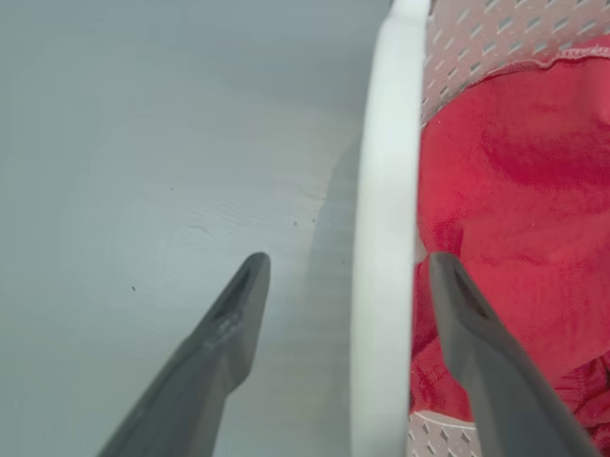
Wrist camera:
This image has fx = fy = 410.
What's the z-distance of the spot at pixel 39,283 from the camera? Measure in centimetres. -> About 22.8 cm.
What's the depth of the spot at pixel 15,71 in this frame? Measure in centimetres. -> That's 23.4 cm.
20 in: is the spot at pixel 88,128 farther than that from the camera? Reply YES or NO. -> NO.
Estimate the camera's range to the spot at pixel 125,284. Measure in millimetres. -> Estimated at 229 mm.
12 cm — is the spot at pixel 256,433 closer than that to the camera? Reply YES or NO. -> NO.
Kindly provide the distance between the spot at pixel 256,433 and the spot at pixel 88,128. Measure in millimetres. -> Best guess: 191 mm.
